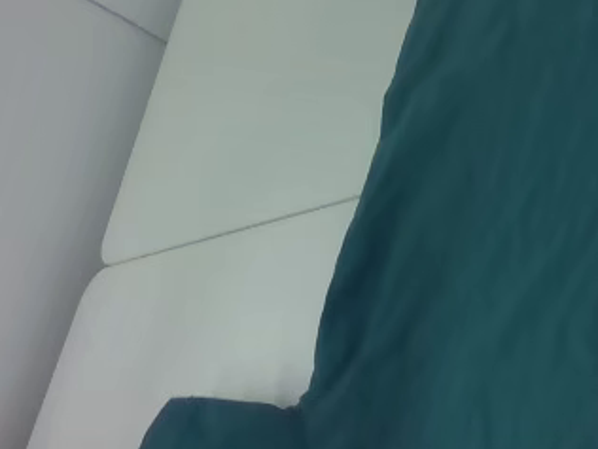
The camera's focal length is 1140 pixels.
real distance the point at (396, 387) to the point at (171, 199) ... 14 in
viewer distance to the point at (176, 285) ... 30 in
distance from camera to the point at (296, 245) ... 26 in
depth of the point at (203, 19) ... 37 in
more distant of the point at (171, 199) / the point at (254, 215) ... The point at (171, 199)
